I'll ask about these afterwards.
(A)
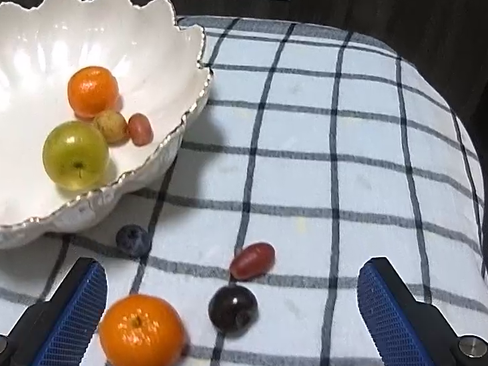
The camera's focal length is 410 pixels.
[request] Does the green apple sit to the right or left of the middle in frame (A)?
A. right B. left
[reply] B
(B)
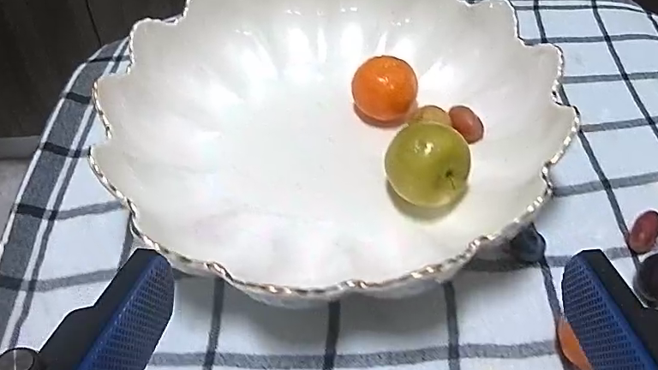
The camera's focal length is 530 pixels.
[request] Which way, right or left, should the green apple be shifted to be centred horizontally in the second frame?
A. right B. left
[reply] B
